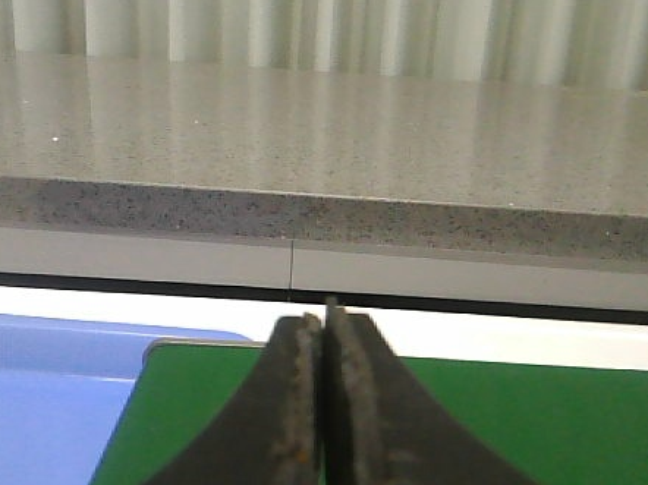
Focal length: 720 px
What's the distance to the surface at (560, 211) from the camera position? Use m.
0.552 m.
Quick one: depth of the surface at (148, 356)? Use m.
0.374 m.
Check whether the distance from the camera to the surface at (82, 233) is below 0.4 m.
No.
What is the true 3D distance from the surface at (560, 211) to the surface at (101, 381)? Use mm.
352 mm.
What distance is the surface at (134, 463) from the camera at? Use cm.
30.9 cm.
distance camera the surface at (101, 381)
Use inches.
18.4 in.
